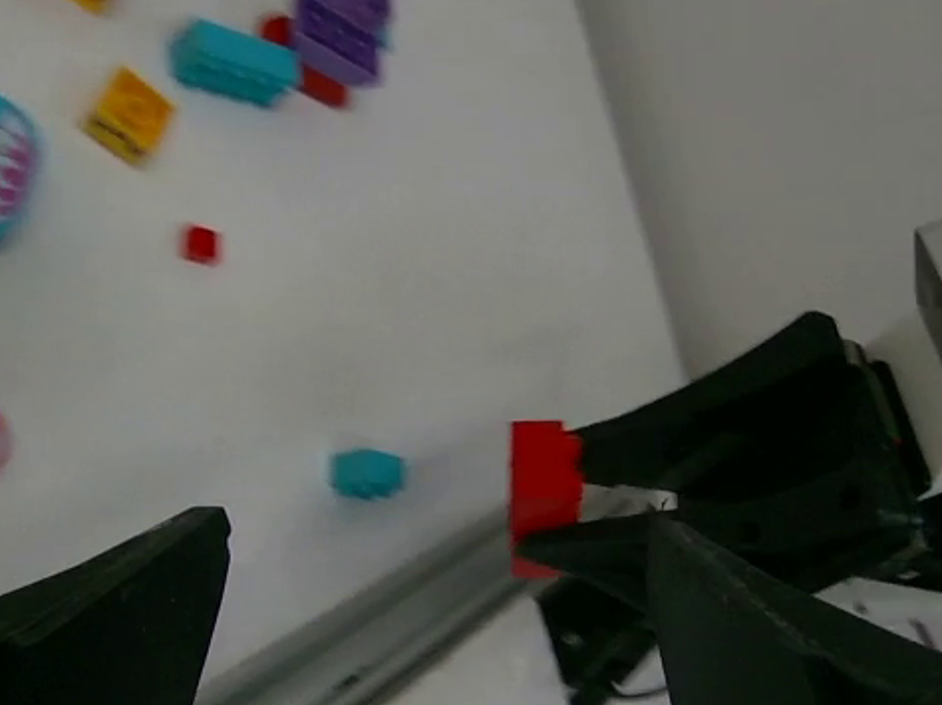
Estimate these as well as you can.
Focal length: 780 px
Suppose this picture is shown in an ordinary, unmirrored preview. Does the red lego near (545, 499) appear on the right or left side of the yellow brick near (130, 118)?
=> Right.
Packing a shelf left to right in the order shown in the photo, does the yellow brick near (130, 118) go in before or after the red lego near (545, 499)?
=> Before.
